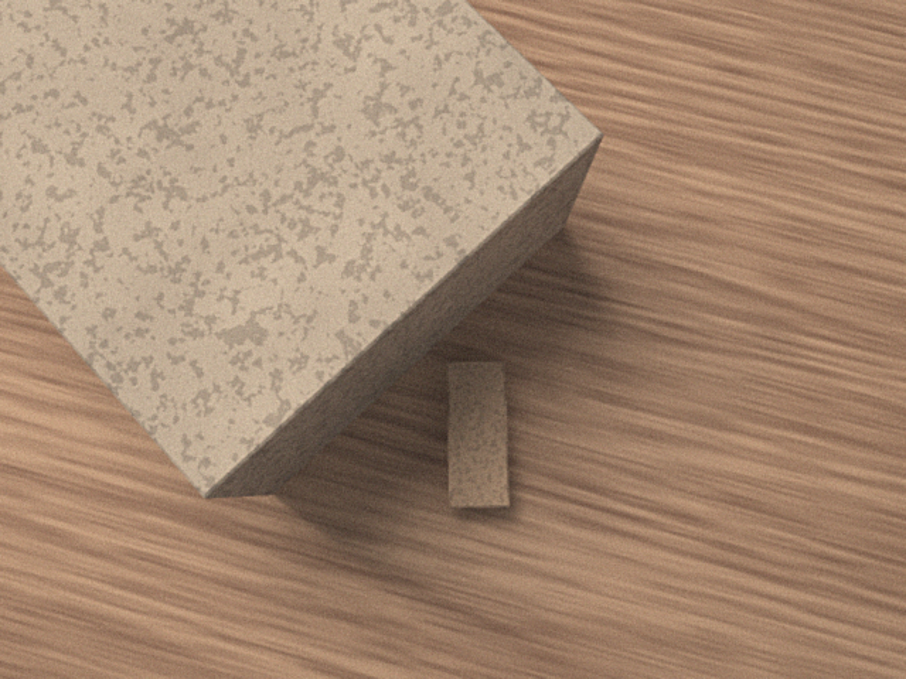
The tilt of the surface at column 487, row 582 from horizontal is 0 degrees.
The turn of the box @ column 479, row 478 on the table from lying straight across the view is 89 degrees.
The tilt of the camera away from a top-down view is 10 degrees.
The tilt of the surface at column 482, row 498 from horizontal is 2 degrees.
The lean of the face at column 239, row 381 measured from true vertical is 90 degrees.
